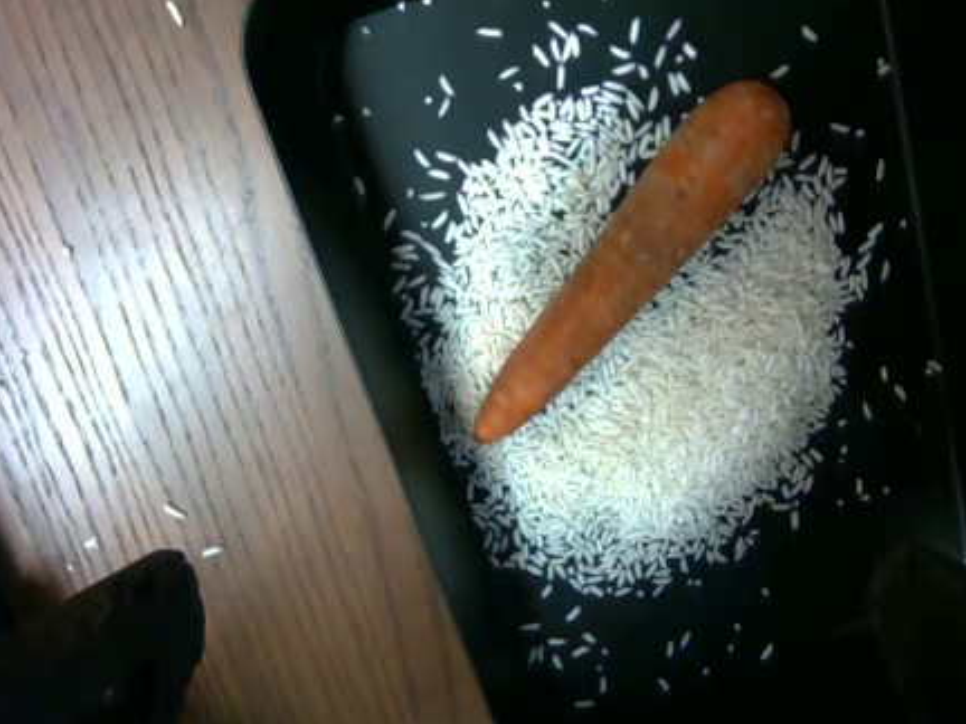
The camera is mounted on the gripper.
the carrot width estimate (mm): 22
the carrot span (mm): 129
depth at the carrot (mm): 195
